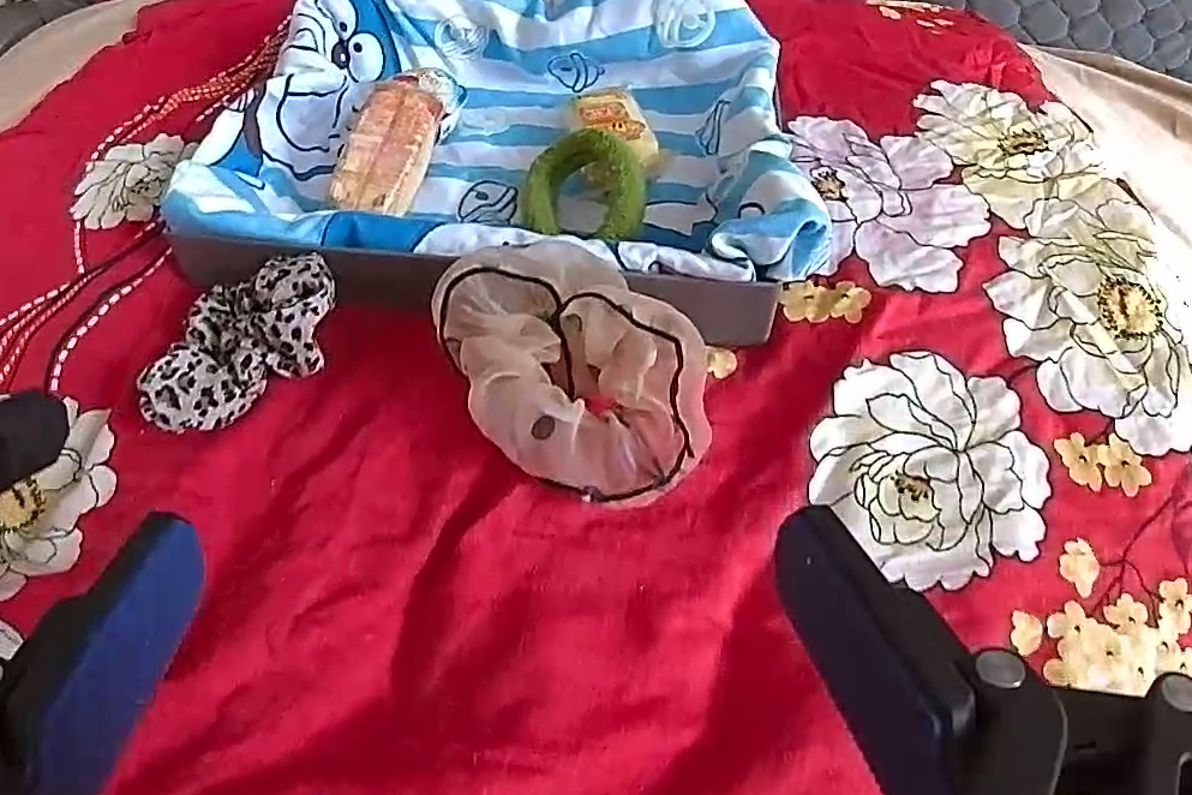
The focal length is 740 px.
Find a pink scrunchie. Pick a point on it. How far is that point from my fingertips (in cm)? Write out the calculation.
Where the fingertips would meet: at (500, 511), depth ≈ 12.9 cm
Pink scrunchie: at (574, 389), depth ≈ 27.5 cm
Ahead = object depth - fingertip depth = 27.5 - 12.9 = 14.6 cm
Right of the fingertips ≈ 2.9 cm
Down from the fingertips ≈ -0.6 cm
Straight-line distance = √(ahead² + right² + down²) = √(14.6² + 2.9² + (-0.6)²) = 14.9 cm
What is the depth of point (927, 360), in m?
0.27
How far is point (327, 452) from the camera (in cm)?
29.3
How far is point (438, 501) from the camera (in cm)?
27.0
